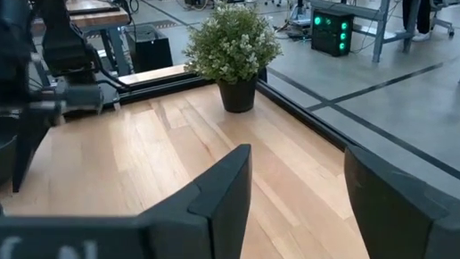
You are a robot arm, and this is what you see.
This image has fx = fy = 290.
Work out how far the gripper fingertips are from the plant at (232, 47). (in metres)
0.440 m away.

